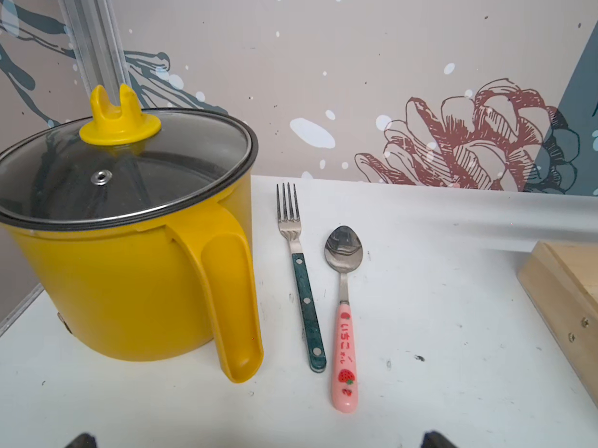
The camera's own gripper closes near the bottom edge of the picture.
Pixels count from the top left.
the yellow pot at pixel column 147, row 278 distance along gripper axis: 9 centimeters
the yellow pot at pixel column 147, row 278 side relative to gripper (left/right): left
